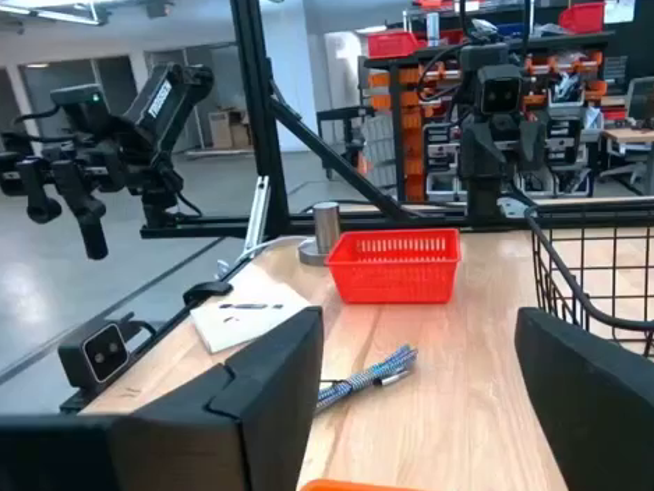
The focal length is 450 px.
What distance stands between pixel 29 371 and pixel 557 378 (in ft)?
8.350

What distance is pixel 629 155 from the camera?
361.7cm

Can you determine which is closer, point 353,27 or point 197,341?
point 197,341

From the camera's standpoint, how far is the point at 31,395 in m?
1.976

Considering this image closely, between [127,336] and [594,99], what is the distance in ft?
7.204

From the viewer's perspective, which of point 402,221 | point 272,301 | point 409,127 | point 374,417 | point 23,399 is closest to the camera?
point 374,417

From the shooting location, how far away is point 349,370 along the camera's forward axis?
408 mm

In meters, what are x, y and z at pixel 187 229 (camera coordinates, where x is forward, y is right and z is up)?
(0.869, -0.255, 0.030)

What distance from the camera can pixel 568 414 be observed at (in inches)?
3.06

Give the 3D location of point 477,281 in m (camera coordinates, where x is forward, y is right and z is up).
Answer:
(0.548, 0.189, -0.044)

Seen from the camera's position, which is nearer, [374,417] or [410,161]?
[374,417]

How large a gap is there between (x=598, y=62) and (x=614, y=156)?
86.23 inches

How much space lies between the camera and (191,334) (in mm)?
510

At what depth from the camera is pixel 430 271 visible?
0.482 m

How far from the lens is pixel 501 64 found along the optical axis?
0.513 meters

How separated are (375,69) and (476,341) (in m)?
2.432

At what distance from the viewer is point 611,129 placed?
2094mm

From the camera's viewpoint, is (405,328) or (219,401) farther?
(405,328)

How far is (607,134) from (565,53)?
0.419 m

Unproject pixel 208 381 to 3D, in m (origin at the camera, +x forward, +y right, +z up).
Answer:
(0.070, -0.018, -0.021)

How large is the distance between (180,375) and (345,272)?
19.5 cm

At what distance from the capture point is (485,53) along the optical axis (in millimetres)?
541

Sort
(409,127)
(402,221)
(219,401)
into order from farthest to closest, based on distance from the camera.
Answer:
(409,127), (402,221), (219,401)
